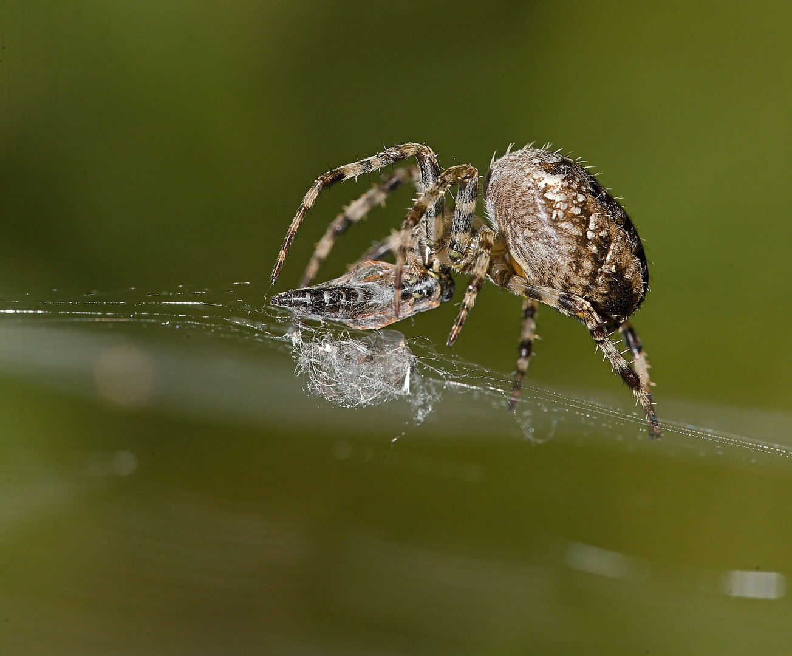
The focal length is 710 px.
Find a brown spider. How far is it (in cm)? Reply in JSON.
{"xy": [512, 254], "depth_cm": 4.7}
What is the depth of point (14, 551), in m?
0.04
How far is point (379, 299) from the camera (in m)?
0.04
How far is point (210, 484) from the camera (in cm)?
5.2
